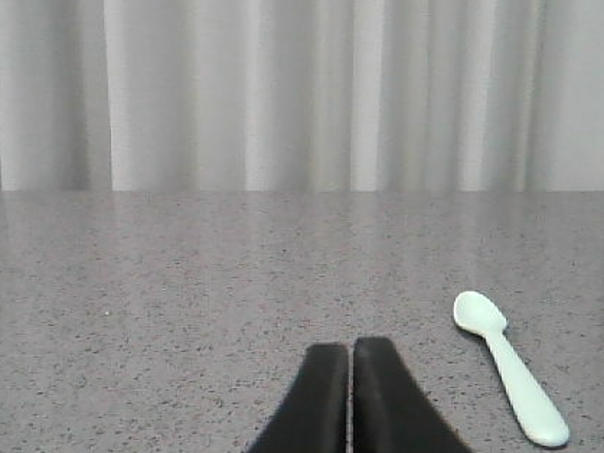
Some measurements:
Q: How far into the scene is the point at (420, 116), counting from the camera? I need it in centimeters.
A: 81.2
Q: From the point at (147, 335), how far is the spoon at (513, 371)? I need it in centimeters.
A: 22.4
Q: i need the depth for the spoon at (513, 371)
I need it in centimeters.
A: 39.2
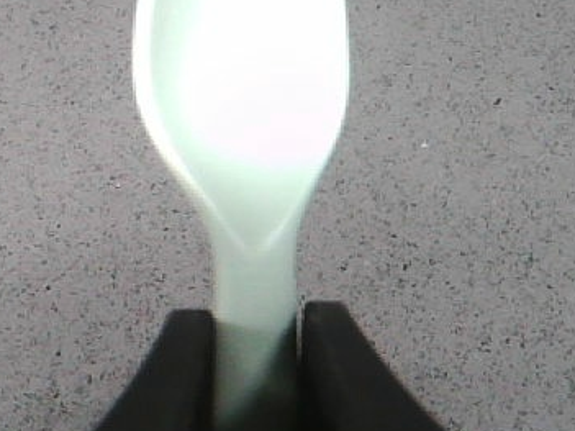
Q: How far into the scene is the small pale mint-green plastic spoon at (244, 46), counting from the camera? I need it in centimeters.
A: 11.8
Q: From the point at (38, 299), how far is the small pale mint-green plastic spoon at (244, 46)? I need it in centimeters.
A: 31.7
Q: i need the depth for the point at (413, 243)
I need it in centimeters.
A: 44.0
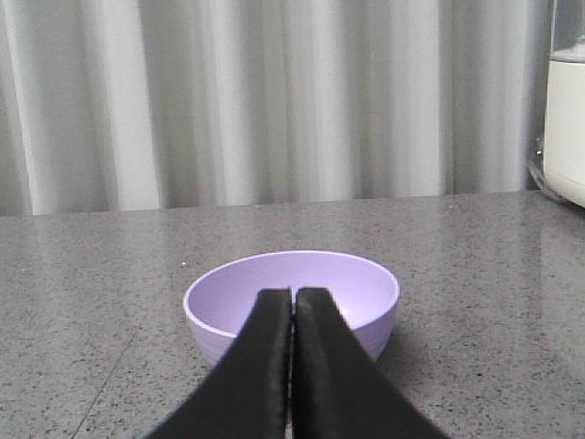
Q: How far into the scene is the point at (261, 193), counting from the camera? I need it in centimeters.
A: 82.4
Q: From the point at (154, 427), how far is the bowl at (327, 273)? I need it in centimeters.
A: 15.4
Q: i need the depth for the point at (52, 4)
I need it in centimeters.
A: 77.4
